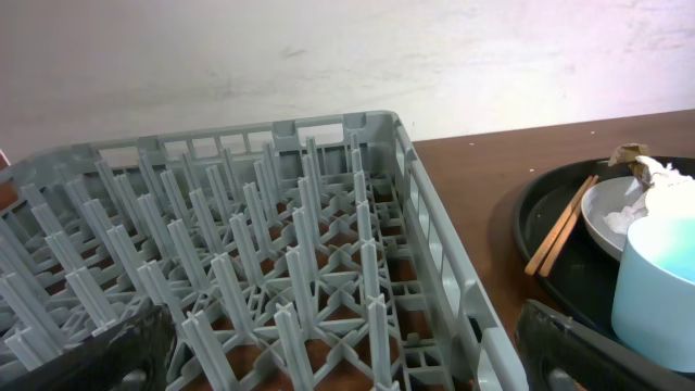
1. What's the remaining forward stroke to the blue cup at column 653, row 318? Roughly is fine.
10 centimetres.
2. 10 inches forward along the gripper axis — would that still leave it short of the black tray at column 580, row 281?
No.
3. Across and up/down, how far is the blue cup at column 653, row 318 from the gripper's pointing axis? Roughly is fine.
Right by 19 centimetres and down by 10 centimetres.
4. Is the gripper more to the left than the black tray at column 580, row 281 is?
Yes.
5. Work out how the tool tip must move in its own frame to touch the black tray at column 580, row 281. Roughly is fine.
Right by 21 centimetres, down by 13 centimetres and forward by 18 centimetres.
